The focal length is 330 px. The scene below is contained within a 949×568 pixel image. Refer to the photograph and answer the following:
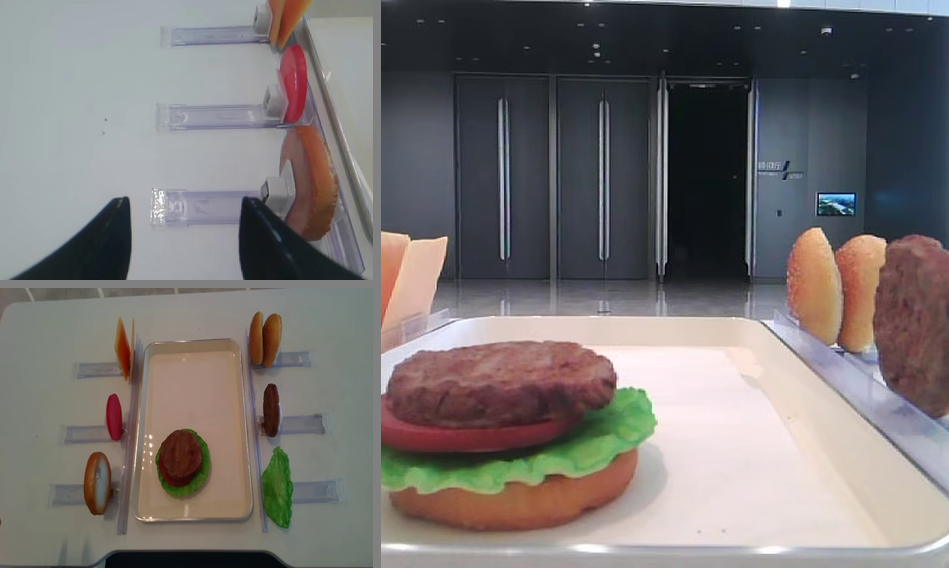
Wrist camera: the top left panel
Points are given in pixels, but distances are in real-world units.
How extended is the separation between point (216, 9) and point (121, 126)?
256 millimetres

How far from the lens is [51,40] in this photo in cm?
48.8

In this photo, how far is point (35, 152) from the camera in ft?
1.23

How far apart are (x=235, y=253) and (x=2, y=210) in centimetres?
23.1

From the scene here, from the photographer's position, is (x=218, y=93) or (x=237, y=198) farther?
(x=218, y=93)

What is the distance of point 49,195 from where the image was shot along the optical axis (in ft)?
1.13

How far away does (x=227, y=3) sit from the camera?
1.722ft

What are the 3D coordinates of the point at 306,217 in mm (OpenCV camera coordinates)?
(90, 58, 254)

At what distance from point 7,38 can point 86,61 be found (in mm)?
136

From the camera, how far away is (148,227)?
1.059 ft

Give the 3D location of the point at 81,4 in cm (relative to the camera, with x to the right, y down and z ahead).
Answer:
(-17.1, -22.0, 54.0)

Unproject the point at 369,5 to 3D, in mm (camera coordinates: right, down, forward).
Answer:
(268, -196, 492)

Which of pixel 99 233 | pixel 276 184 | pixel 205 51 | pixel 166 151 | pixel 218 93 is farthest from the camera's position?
pixel 205 51

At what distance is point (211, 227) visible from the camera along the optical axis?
321 mm

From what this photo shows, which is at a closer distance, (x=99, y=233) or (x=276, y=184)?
(x=99, y=233)

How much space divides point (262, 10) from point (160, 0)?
0.589 feet

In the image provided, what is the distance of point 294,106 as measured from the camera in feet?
1.13

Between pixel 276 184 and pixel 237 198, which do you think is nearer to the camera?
pixel 276 184

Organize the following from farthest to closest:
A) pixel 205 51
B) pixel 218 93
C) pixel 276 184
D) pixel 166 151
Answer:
1. pixel 205 51
2. pixel 218 93
3. pixel 166 151
4. pixel 276 184

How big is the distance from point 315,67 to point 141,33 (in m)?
0.25

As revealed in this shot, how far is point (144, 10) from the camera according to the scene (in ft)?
1.73

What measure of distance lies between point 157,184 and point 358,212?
19.5cm

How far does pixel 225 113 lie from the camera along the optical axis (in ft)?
1.31
